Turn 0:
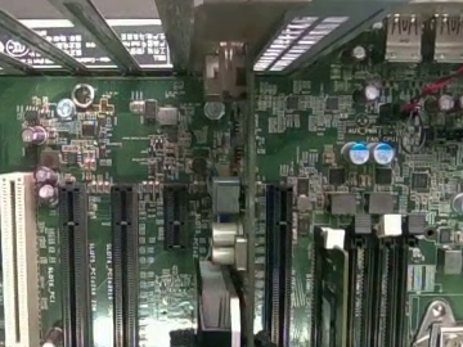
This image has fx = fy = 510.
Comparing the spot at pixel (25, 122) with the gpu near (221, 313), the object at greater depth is the spot at pixel (25, 122).
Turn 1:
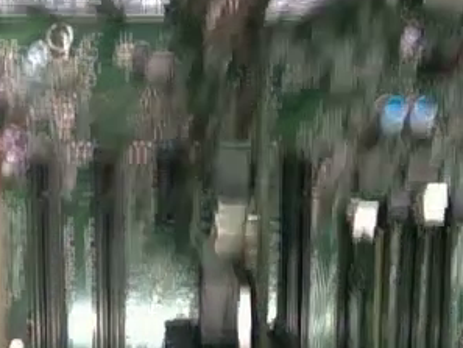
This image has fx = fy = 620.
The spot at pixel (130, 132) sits twenty centimetres from the camera.
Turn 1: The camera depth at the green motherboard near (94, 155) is twenty centimetres.
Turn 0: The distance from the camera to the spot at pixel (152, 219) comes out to twenty centimetres.
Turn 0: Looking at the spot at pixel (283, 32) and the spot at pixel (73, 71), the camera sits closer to the spot at pixel (283, 32).
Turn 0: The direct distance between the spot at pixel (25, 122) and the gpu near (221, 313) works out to eleven centimetres.
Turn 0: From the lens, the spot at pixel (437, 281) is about twenty-one centimetres away.
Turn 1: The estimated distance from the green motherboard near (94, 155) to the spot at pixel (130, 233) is three centimetres.
